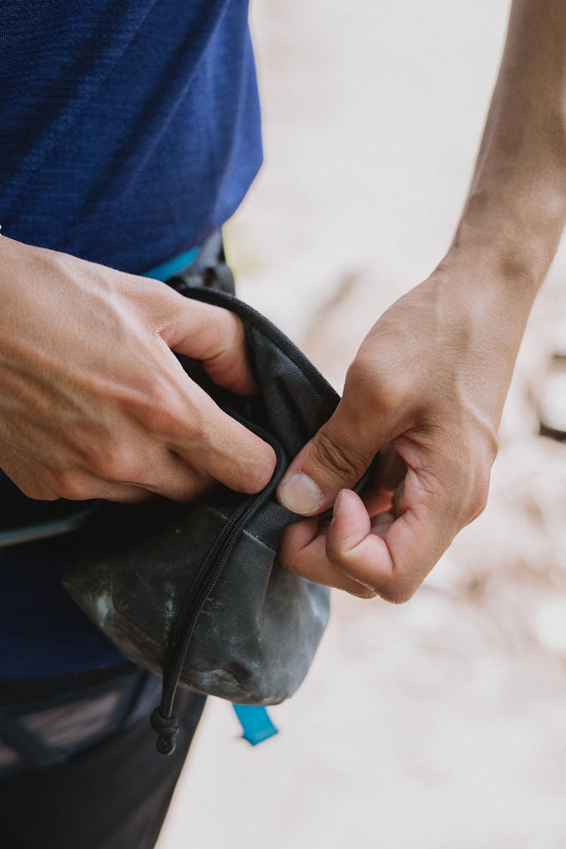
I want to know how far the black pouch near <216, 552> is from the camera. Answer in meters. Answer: About 0.518 meters.
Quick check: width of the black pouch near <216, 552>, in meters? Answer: About 0.107 meters.
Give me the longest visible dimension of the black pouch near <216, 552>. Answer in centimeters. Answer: About 19.0 centimeters.
